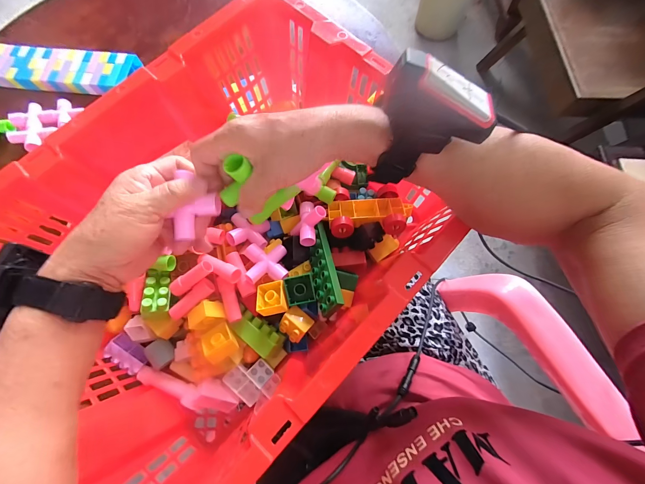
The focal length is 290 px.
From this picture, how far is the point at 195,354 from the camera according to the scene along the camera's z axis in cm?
34.2

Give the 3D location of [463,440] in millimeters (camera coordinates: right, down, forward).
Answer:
(104, 147, 214)

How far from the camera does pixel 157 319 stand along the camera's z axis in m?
0.334

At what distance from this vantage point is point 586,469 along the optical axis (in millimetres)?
164

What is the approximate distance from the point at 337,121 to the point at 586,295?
8.68 inches

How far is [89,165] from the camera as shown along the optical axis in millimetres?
303

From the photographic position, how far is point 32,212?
0.977 ft

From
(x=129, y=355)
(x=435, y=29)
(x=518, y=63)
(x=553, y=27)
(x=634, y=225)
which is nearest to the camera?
(x=634, y=225)

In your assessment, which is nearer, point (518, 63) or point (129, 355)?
point (129, 355)

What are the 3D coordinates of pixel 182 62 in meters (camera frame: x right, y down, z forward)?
(-0.148, -0.190, 0.306)

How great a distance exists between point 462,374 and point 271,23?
51.1cm

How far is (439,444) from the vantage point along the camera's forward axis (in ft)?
0.740

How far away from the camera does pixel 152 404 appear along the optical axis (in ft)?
1.112

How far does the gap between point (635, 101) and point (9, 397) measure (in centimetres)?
115.0

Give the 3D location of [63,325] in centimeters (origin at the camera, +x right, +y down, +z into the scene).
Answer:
(-17.7, 5.7, 19.8)

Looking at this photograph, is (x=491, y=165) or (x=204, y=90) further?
(x=204, y=90)

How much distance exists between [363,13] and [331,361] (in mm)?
591

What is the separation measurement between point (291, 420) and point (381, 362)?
0.700 ft

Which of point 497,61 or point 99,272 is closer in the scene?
point 99,272

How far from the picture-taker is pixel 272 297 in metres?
0.333

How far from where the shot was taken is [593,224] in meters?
0.199

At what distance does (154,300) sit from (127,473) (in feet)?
0.528

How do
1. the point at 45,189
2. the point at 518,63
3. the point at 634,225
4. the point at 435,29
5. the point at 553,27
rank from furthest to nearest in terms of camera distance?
1. the point at 435,29
2. the point at 518,63
3. the point at 553,27
4. the point at 45,189
5. the point at 634,225
